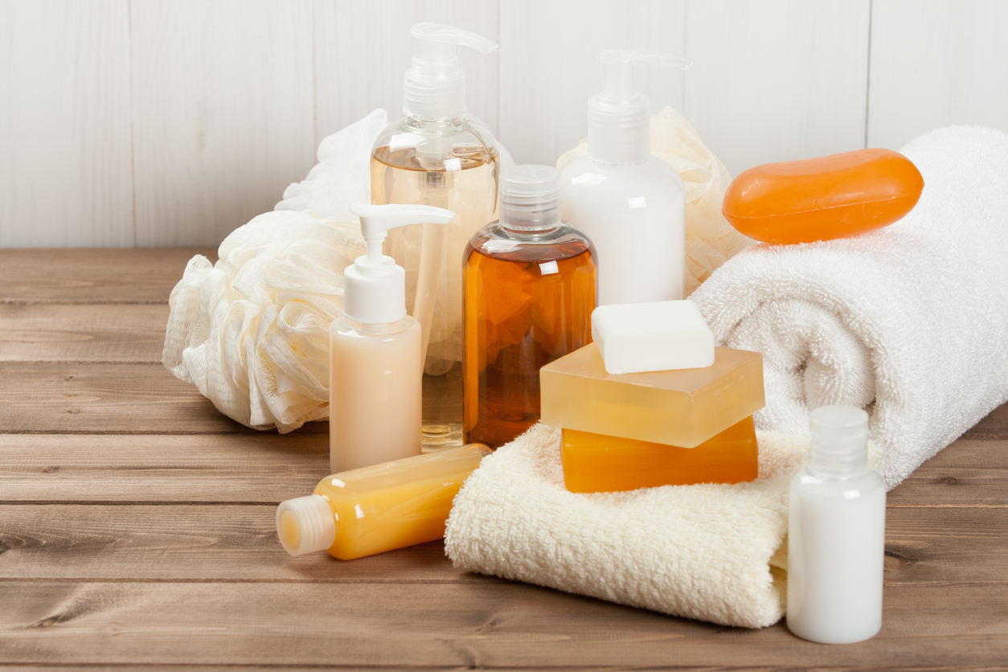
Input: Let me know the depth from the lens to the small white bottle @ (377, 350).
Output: 0.676m
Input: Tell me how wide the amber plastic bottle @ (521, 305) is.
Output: 0.055m
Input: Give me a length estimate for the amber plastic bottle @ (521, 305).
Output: 0.122m
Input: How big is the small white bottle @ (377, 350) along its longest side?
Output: 0.112m
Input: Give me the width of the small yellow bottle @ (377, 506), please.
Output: 0.034m
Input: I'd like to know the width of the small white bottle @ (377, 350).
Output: 0.039m
